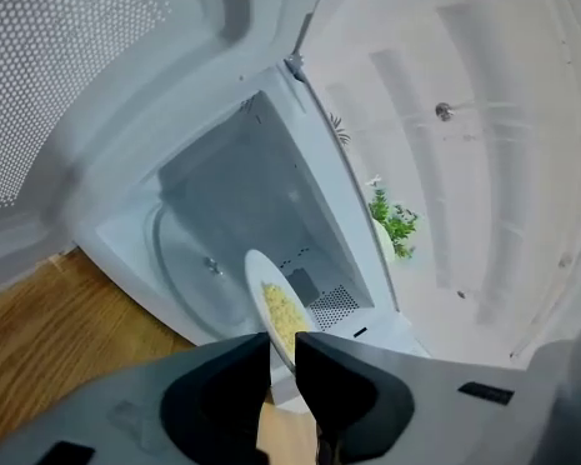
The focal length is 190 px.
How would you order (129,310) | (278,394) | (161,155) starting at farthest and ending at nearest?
1. (278,394)
2. (129,310)
3. (161,155)

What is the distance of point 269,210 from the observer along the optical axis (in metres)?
0.407

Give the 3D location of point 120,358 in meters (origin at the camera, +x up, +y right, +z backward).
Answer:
(-0.107, -0.145, -0.106)

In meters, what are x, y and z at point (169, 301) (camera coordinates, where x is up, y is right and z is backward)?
(-0.067, -0.117, -0.155)

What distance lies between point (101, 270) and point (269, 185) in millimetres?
318

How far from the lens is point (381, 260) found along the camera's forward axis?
0.669ft

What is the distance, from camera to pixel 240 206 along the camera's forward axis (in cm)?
39.0

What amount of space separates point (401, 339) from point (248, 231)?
0.354 metres

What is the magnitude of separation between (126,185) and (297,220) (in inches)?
13.58

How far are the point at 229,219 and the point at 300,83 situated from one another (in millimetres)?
318

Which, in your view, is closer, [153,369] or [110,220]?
[153,369]

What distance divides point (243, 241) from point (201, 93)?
1.155ft

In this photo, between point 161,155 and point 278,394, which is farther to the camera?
point 278,394

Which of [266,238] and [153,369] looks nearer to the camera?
[153,369]

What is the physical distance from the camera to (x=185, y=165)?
302 millimetres

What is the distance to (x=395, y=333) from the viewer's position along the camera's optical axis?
0.232m

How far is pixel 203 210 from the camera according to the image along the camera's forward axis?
1.210ft

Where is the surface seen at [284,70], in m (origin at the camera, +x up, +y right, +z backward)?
(0.117, -0.003, -0.113)

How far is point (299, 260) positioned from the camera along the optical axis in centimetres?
41.2

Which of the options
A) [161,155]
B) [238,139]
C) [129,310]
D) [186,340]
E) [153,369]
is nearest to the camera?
[153,369]

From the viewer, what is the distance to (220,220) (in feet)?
1.274

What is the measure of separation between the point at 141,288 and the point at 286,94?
203 millimetres

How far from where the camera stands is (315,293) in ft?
1.030
